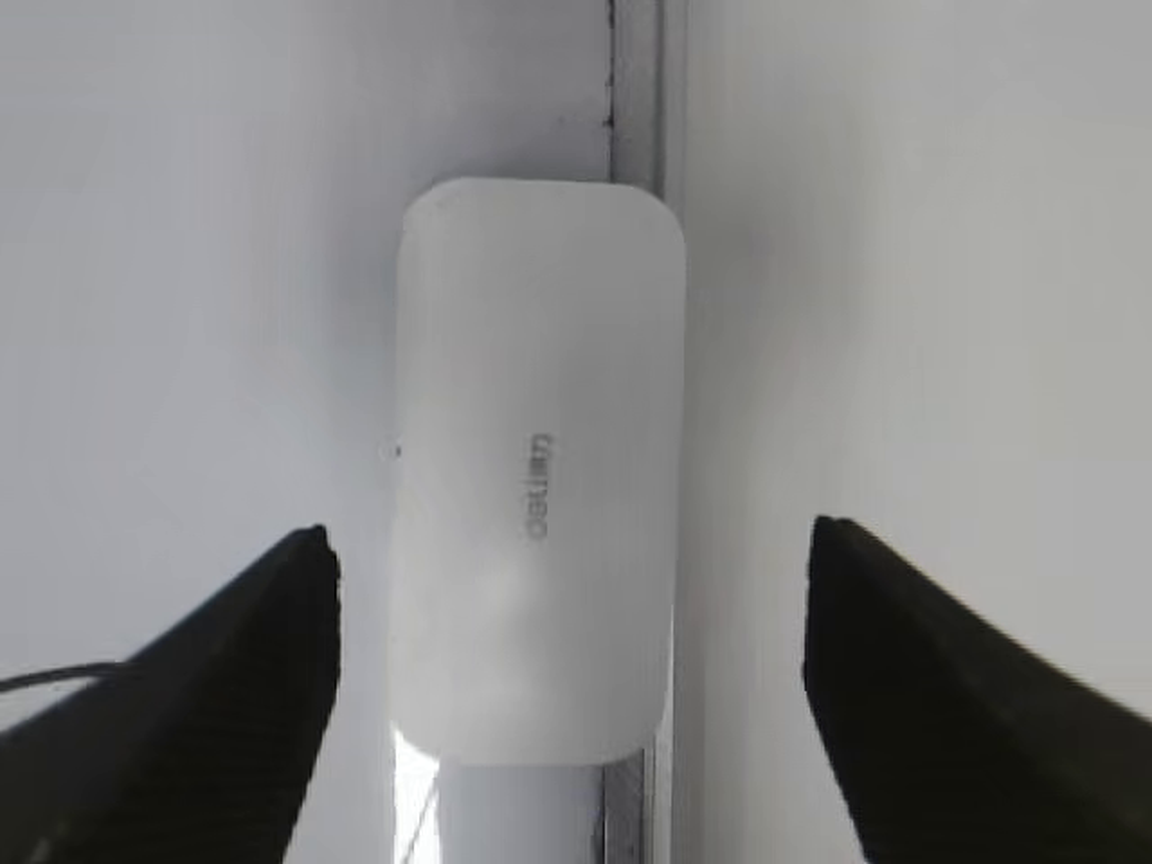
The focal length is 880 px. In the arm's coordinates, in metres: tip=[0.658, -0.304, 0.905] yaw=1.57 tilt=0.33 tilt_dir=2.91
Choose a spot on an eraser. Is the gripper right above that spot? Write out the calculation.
Eraser: pixel (537, 494)
Where the gripper would land: (538, 477)
Error right in the image ≈ 0.000 m
Error up in the image ≈ -0.004 m
Image right, in the arm's axes = (cos(yaw), sin(yaw)) = (cos(1.57), sin(1.57)) = (0.001, 1.000)
Image up, in the arm's axes = (-sin(yaw), cos(yaw)) = (-1.000, 0.001)
Move = error right × image right + error up × image up = 0.000 × (0.001, 1.000) + (-0.004) × (-1.000, 0.001) = (0.004, 0.000) m
Goal = tip + move = (0.658, -0.304) + (0.004, 0.000) = (0.662, -0.304) m
Distance to move = √(0.004² + 0.000²) = 0.004 m
Lined up (within 0.02 m)? 0.004 < 0.02, so yes
